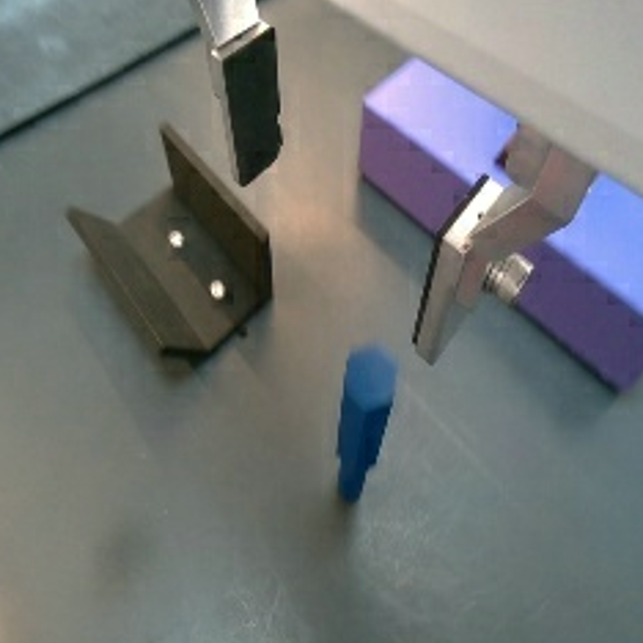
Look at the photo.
| purple slab visible | Yes |
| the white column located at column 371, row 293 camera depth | White column not visible |
| measured distance the spot at column 443, row 86 to the spot at column 383, row 42 | 15.7 cm |
